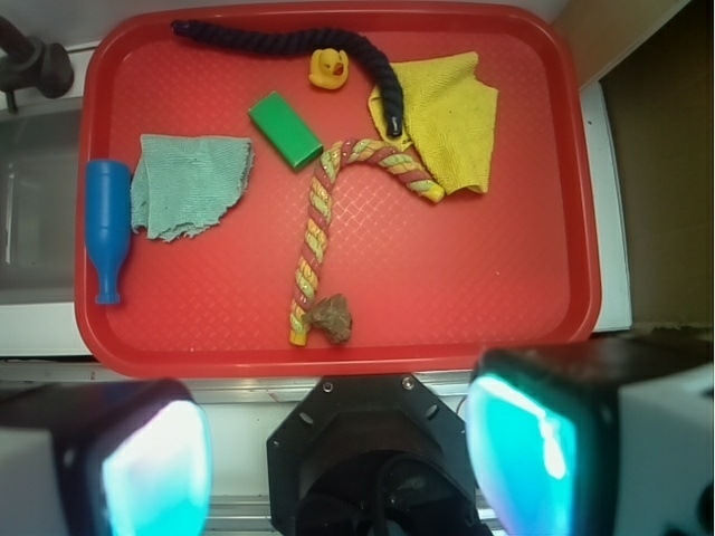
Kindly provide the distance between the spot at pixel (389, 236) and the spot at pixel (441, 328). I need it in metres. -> The Euclidean distance from the spot at pixel (389, 236) to the spot at pixel (441, 328) measures 0.083 m.
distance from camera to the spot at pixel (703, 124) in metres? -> By my estimate, the spot at pixel (703, 124) is 0.225 m from the camera.
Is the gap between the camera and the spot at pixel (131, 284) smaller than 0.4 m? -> yep
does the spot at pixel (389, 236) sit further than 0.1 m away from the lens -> yep
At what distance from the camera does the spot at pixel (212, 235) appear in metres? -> Relative to the camera, the spot at pixel (212, 235) sits at a depth of 0.286 m.
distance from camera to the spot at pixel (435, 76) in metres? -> The image puts the spot at pixel (435, 76) at a depth of 0.292 m.
